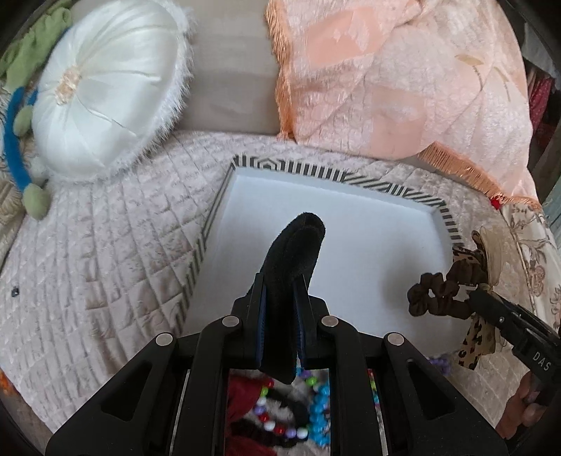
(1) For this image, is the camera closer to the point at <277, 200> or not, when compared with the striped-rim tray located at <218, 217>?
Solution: no
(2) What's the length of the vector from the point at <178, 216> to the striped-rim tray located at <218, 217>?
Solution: The segment joining the point at <178, 216> and the striped-rim tray located at <218, 217> has a length of 0.059 m.
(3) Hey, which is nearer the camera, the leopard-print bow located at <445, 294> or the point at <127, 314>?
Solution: The leopard-print bow located at <445, 294> and the point at <127, 314> differ in depth, and the closer of them is the leopard-print bow located at <445, 294>.
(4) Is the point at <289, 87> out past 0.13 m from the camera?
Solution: yes
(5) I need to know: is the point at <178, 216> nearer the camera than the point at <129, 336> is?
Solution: no
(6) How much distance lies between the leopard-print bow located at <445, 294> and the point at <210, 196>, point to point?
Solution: The vector from the leopard-print bow located at <445, 294> to the point at <210, 196> has a length of 0.289 m.
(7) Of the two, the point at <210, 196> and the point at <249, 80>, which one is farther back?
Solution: Between the point at <210, 196> and the point at <249, 80>, the greater distance from the camera belongs to the point at <249, 80>.
